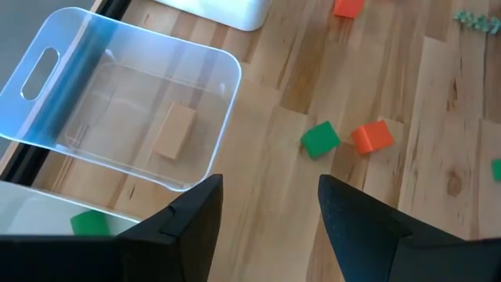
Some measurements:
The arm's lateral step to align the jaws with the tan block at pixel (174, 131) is 100 millimetres to the left.
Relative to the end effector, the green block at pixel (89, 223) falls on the left.
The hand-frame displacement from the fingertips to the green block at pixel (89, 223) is 170 millimetres to the left, 102 millimetres down and 107 millimetres forward.
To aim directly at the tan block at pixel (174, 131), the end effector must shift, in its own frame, down.
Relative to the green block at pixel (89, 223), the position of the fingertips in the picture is higher.
